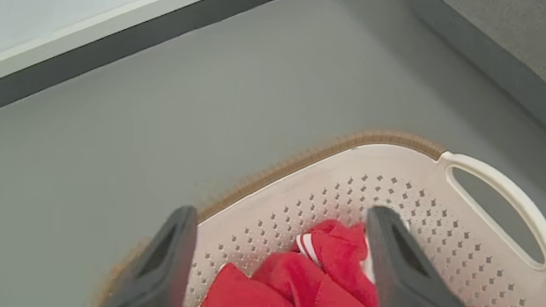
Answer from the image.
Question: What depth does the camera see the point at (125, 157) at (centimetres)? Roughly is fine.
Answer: 50 cm

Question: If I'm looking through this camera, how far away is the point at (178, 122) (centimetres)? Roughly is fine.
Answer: 53 cm

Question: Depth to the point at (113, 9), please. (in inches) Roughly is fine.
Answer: 22 in

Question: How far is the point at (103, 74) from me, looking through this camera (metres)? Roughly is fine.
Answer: 0.58 m

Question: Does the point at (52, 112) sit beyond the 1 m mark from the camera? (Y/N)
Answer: N

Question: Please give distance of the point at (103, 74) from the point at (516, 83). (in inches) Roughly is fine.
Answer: 20 in

